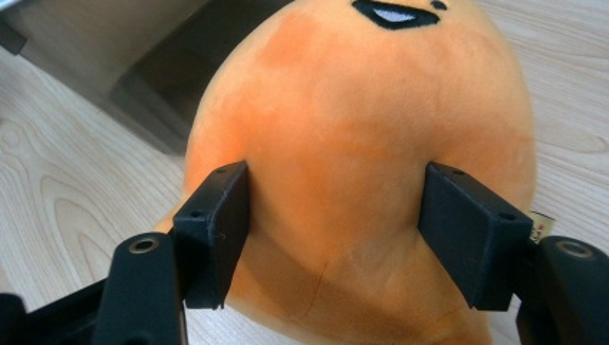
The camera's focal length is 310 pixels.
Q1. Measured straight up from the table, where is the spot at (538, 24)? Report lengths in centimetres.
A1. It's 0.0 cm up.

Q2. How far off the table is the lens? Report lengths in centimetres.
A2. It's 16.2 cm up.

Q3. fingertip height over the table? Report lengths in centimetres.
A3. The drop is 5.9 cm.

